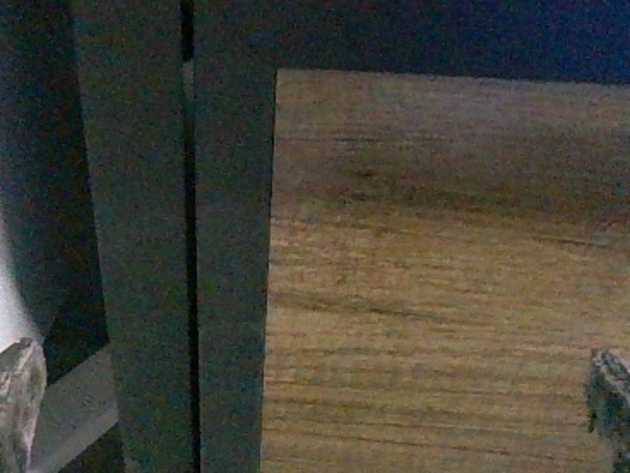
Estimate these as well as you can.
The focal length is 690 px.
pixel column 368, row 208 camera range = 255 millimetres
distant one of pixel column 326, row 280, pixel column 445, row 127 = pixel column 326, row 280
distance from pixel column 312, row 268 to pixel column 204, row 172 = 61 millimetres
pixel column 445, row 127 ↔ pixel column 425, row 215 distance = 36 millimetres
real distance pixel column 326, row 280 to pixel column 449, row 167 = 67 millimetres
pixel column 312, row 268 observed depth = 272 millimetres
pixel column 204, row 172 camera range = 241 millimetres
